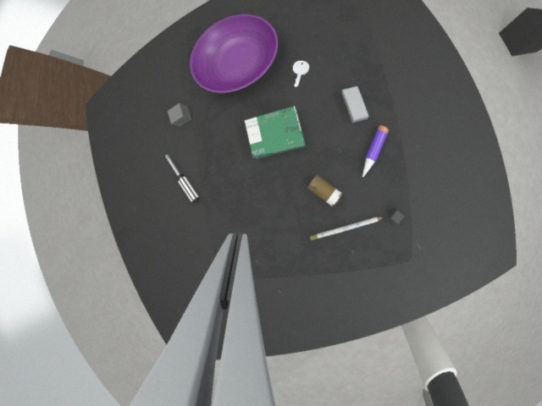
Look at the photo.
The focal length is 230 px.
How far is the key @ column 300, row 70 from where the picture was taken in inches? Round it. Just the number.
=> 14
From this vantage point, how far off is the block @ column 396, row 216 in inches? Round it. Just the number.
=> 13
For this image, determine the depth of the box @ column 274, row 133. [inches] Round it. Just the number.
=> 14
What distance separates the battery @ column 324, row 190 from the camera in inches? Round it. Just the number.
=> 14
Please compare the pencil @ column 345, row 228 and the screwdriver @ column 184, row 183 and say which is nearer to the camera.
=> pencil
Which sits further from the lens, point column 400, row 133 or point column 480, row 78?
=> point column 480, row 78
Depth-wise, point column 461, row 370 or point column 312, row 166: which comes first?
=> point column 312, row 166
